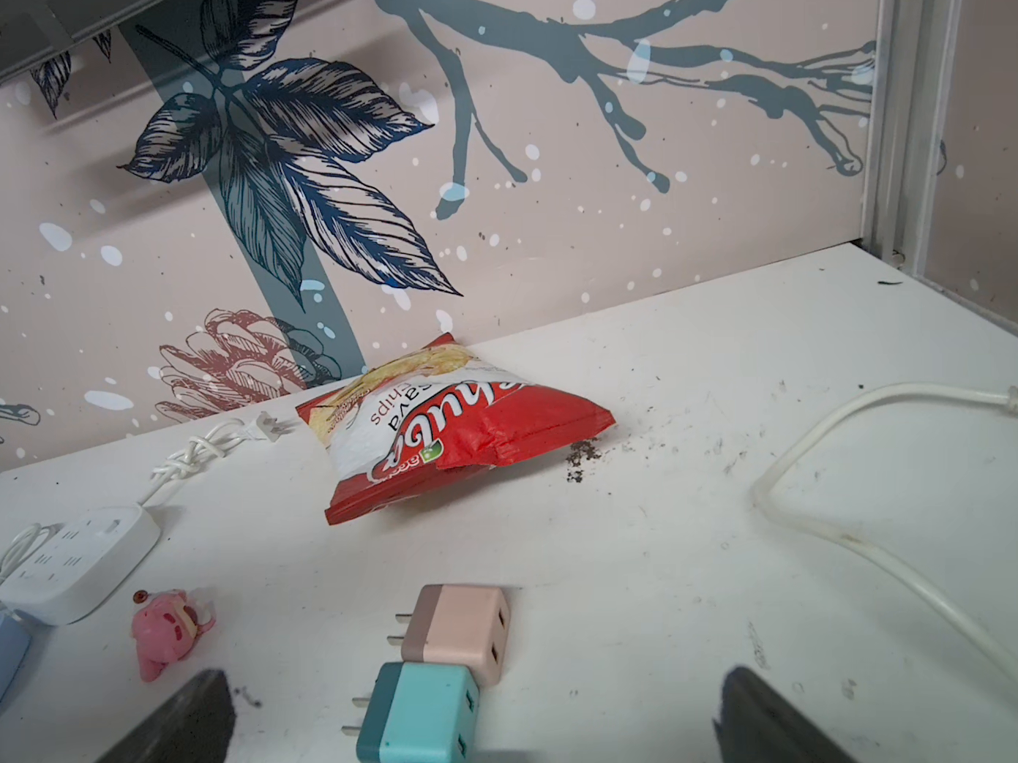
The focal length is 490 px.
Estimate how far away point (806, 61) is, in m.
0.43
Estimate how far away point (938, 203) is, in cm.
43.8
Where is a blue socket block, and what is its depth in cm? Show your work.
Location: (421, 718)
Opposite edges: (364, 719), (474, 725)
Apparent size = √((474 - 364)² + (725 - 719)²) = 110 px
True size ≈ 4.9 cm
Distance from the camera = focal length · true size / apparent size = 490 · 4.9 / 110 = 21.8 cm
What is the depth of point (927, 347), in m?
0.33
